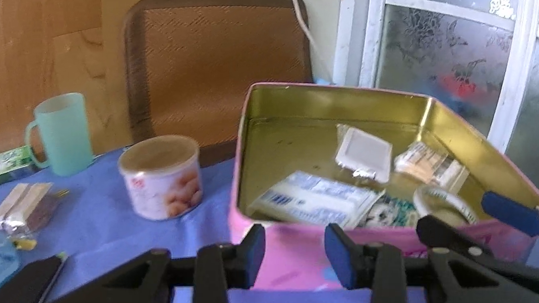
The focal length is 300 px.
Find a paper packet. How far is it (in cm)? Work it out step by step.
Pixel: (321, 197)
Opposite edges: (266, 191), (368, 211)
Size in the image = sqrt((368 - 266)**2 + (211 - 191)**2) = 104 px
Physical size ~ 9.9 cm
Depth = focal length * physical size / size in the image = 300 * 9.9 / 104 = 28.6 cm
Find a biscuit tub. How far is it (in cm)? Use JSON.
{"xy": [160, 177], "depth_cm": 24.8}
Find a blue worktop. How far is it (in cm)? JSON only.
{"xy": [100, 227], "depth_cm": 24.5}
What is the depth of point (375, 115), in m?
0.48
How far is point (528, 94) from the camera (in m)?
0.36
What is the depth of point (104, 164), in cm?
35.0
